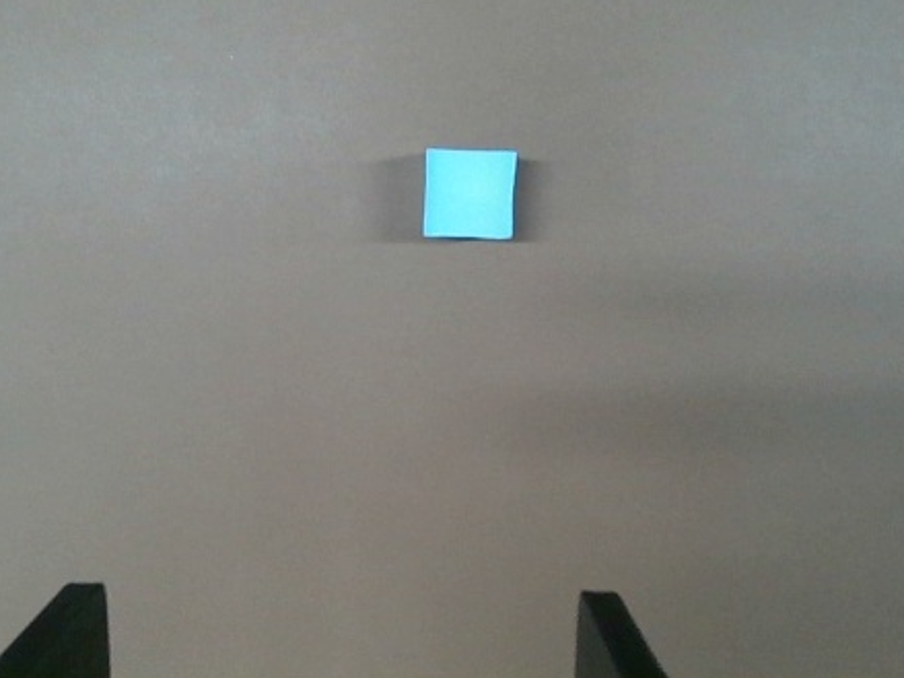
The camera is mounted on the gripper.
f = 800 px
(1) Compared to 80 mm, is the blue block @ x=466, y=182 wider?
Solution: No.
